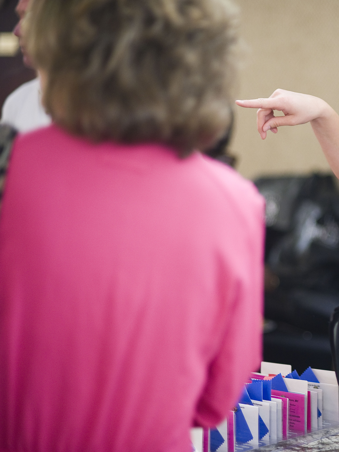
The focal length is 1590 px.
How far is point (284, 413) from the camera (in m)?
3.214
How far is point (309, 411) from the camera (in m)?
3.247
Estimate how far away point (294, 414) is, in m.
3.234
